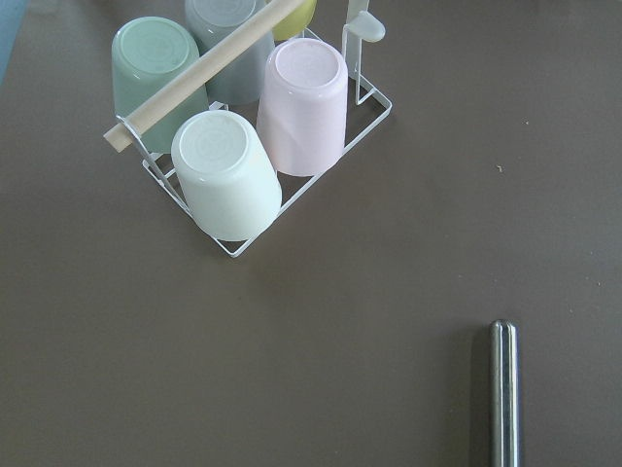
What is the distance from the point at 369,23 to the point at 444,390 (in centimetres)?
31.9

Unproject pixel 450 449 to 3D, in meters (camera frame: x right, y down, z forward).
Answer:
(0.125, 0.192, 0.405)

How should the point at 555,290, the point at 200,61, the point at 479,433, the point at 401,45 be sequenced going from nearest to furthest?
the point at 200,61, the point at 479,433, the point at 555,290, the point at 401,45

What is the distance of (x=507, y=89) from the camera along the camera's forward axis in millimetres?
494

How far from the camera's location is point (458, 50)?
503 mm

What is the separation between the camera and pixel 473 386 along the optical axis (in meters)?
0.418

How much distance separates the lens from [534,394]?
1.375ft

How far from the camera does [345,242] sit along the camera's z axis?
44.7 cm

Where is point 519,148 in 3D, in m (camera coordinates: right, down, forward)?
(0.220, -0.093, 0.478)

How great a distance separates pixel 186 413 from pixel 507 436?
0.283 m

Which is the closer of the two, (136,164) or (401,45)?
(136,164)

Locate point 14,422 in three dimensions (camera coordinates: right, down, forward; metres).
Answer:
(-0.262, 0.164, 0.396)

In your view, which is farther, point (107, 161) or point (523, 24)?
point (523, 24)

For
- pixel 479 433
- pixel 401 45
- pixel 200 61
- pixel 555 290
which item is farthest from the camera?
pixel 401 45

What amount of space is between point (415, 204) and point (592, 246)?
0.183 meters

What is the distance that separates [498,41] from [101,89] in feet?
1.433

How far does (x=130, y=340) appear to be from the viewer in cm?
41.6

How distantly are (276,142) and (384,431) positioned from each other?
271 mm

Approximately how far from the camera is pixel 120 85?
31.3 cm

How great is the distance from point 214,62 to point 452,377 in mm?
336

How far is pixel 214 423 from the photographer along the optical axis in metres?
0.402

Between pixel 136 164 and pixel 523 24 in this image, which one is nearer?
pixel 136 164

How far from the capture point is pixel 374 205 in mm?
457
